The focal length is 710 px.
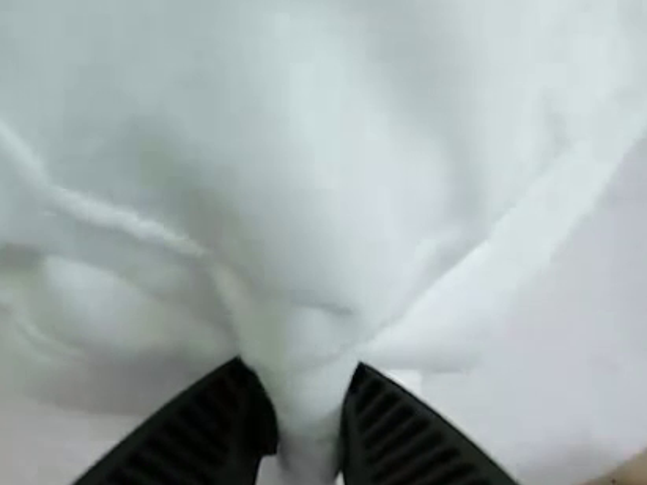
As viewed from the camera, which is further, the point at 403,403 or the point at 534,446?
the point at 534,446

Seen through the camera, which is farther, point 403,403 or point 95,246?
point 95,246

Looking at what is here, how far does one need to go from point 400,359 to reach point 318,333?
0.028m

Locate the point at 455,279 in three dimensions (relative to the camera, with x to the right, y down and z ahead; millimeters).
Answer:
(32, 9, 171)

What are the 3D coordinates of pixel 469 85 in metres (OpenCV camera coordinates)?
(0.031, -0.033, 0.153)

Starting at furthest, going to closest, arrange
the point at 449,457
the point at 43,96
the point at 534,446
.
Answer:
the point at 534,446 → the point at 43,96 → the point at 449,457

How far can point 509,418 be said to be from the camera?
18.1cm

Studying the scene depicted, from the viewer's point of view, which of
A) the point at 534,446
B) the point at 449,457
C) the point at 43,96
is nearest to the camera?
the point at 449,457

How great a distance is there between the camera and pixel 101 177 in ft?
0.505

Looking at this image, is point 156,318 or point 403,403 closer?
point 403,403

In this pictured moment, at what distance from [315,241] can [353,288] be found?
0.014 metres

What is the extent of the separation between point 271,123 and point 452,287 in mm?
59

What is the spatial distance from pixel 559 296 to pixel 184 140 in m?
0.092

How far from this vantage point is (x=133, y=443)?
11.2 centimetres

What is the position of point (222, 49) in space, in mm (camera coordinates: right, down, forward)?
(-20, -39, 147)

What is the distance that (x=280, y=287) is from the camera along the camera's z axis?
0.522 ft

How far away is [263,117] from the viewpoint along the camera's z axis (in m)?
0.149

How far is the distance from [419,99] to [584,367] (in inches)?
3.13

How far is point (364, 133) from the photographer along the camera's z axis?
15.4 cm

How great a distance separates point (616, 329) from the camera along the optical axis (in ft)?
0.562

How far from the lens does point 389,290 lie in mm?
164

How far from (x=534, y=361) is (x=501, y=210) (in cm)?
3.9

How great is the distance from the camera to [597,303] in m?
0.167
